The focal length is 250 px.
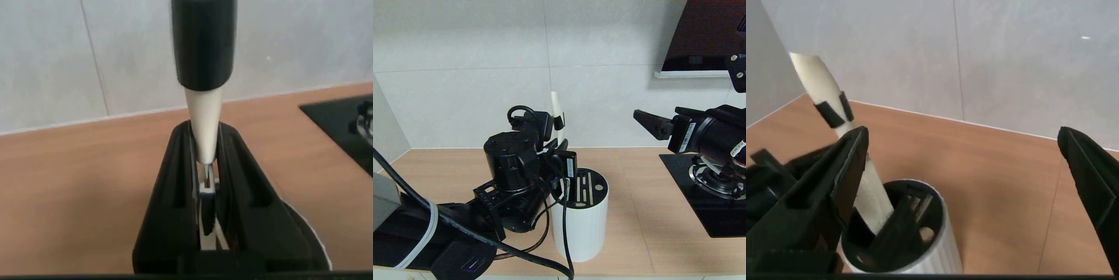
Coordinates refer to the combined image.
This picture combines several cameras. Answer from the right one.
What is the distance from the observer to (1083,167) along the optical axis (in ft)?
0.314

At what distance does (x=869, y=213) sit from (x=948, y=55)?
1.707 feet

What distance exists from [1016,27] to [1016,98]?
19.0 centimetres

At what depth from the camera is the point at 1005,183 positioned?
0.605 metres

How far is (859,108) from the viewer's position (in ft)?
3.284

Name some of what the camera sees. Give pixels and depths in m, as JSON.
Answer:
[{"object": "utensil", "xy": [827, 92], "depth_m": 0.239}, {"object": "holder", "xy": [932, 241], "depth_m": 0.311}]

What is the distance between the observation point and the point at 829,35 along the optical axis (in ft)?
2.924

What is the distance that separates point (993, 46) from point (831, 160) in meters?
0.613

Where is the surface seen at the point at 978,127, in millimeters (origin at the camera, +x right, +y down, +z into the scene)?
(143, -41, 797)

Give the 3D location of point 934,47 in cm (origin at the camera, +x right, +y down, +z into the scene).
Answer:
(0.5, -25.9, 71.0)

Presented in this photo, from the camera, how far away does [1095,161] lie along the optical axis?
3.53 inches

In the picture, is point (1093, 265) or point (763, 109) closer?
point (1093, 265)

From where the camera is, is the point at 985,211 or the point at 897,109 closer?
the point at 985,211

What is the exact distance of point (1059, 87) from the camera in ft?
1.983

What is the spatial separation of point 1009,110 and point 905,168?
0.337m

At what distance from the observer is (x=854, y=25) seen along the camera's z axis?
2.651ft

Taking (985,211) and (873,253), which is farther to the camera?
(985,211)

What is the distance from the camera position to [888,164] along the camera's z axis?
2.373 feet
